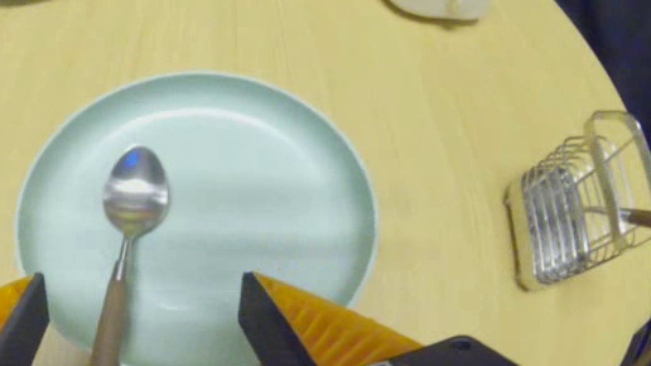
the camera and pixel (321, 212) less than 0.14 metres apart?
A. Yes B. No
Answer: B. No
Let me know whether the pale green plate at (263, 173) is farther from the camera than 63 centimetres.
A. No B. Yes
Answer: A. No
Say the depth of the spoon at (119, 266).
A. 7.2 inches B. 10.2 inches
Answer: A. 7.2 inches
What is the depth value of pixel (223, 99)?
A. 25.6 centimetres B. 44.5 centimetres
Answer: A. 25.6 centimetres
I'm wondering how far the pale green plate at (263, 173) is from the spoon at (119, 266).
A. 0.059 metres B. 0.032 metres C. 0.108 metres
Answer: C. 0.108 metres
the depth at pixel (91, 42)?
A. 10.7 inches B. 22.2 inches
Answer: A. 10.7 inches
